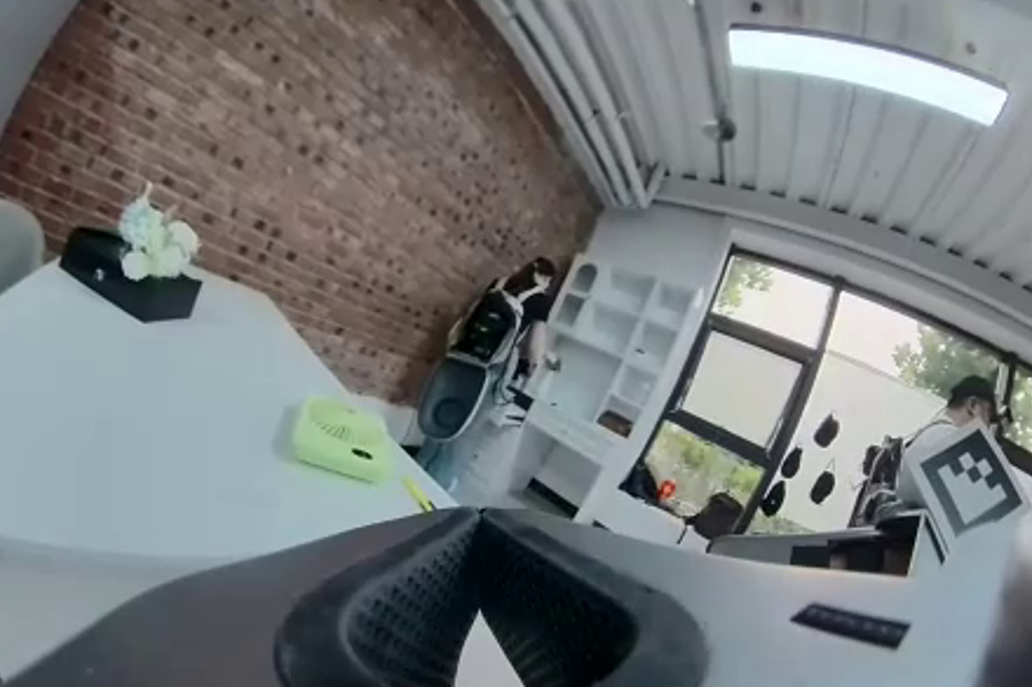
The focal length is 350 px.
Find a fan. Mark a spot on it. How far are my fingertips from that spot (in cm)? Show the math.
Where the fingertips would meet: pixel (499, 497), depth ~ 11.0 cm
Fan: pixel (341, 437), depth ~ 41.6 cm
Ahead = object depth - fingertip depth = 41.6 - 11.0 = 30.6 cm
Right of the fingertips ~ -17.5 cm
Down from the fingertips ~ 7.4 cm
Straight-line distance = sqrt(ahead**2 + right**2 + down**2) = sqrt(30.6**2 + (-17.5)**2 + 7.4**2) = 36.0 cm
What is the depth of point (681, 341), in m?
2.194
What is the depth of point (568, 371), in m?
2.596
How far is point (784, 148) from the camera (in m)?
1.708
